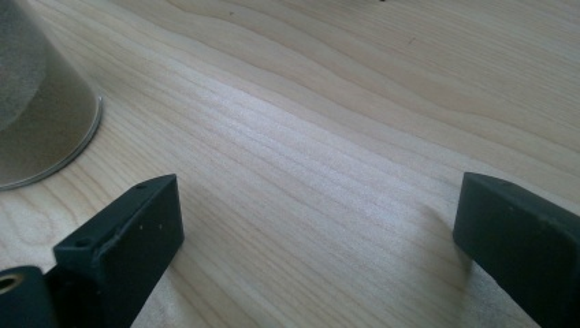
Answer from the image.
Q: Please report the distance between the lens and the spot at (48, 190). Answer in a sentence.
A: The distance between the lens and the spot at (48, 190) is 12.5 centimetres.
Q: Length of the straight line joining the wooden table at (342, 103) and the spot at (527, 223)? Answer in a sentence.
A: A string stretched from the wooden table at (342, 103) to the spot at (527, 223) would measure 9.7 centimetres.
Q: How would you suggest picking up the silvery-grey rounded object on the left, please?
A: Gently, by its curved sides.
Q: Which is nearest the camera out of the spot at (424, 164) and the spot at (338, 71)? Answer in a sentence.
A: Out of the spot at (424, 164) and the spot at (338, 71), closest to the camera is the spot at (424, 164).
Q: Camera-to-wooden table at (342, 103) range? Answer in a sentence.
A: The distance from the camera to the wooden table at (342, 103) is 14.9 centimetres.
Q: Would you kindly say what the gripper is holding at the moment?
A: The gripper is not holding anything; its jaws are open and empty.
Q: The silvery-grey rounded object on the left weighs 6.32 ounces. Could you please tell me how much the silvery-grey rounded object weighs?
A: 6.32 ounces
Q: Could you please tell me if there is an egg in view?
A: No, there isn't.
